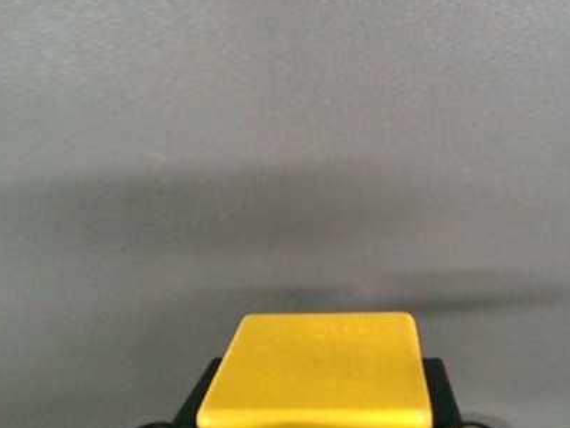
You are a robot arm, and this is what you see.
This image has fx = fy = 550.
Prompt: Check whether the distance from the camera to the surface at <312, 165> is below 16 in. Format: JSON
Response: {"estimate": true}

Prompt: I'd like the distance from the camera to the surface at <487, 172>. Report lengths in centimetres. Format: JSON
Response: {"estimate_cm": 20.3}

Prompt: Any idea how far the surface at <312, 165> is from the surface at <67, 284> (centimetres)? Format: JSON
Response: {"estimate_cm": 11.3}

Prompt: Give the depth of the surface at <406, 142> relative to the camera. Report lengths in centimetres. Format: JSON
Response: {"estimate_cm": 20.4}

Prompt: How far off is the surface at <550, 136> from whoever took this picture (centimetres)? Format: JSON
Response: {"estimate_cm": 19.6}

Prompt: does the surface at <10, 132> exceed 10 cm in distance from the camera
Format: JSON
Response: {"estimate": true}

